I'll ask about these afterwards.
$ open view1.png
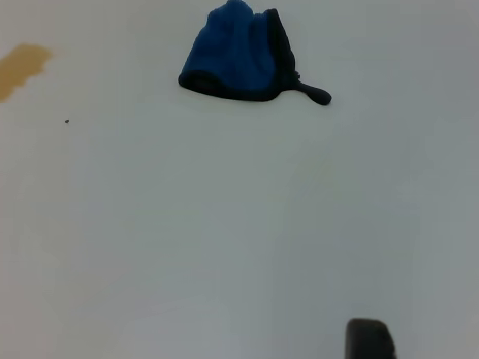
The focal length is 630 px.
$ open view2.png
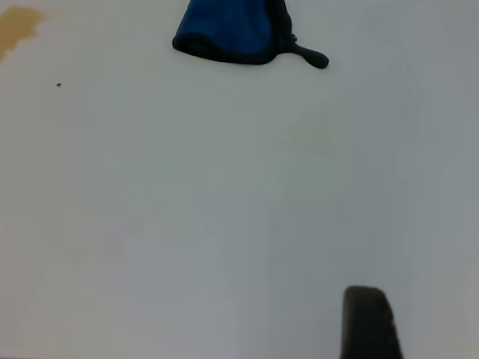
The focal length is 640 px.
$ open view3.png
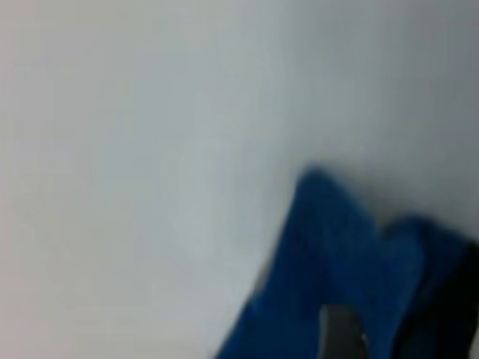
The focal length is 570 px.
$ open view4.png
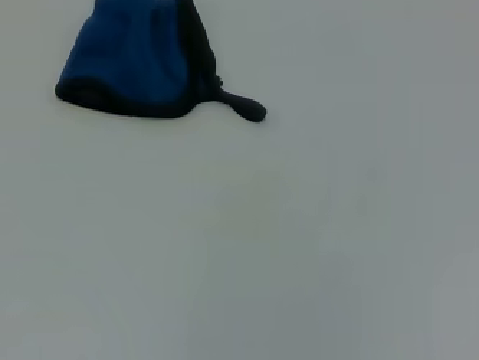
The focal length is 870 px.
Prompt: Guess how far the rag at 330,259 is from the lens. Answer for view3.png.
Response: approximately 0.215 metres

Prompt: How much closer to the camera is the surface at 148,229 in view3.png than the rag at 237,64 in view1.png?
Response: 0.389 metres

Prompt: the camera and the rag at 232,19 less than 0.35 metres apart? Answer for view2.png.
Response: no

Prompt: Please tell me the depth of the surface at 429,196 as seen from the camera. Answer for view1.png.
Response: approximately 0.552 metres

